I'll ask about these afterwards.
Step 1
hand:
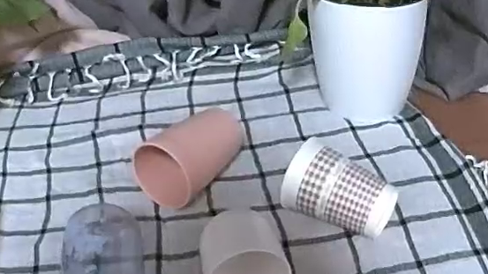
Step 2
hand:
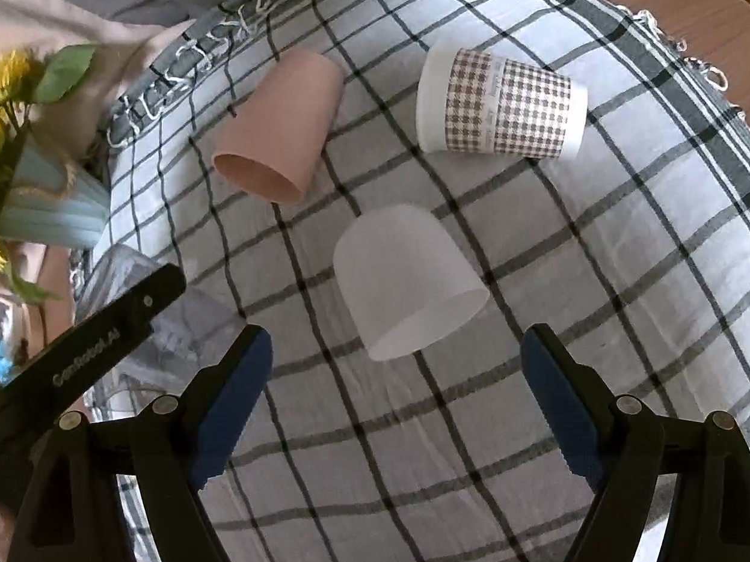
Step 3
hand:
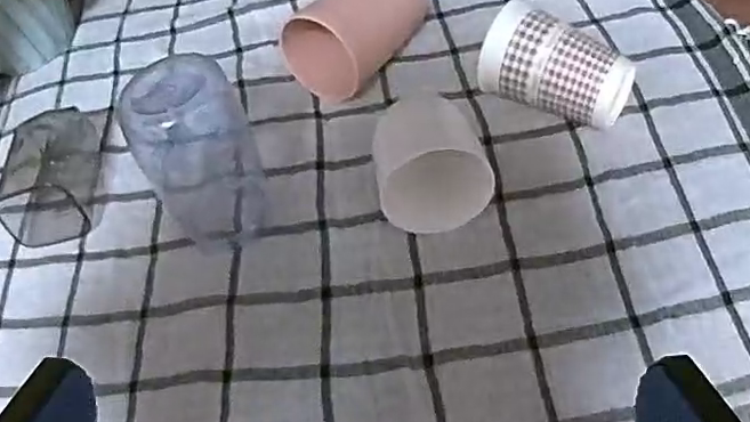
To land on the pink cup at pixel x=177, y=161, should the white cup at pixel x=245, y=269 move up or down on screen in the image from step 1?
up
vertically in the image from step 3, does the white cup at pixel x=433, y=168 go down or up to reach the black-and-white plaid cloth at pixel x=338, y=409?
down
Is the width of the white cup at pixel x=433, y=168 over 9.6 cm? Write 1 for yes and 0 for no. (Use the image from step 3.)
0
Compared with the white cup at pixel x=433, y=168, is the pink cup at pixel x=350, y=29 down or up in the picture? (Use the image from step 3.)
up
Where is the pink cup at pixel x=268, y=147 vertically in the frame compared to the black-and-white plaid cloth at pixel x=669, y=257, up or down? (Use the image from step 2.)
up
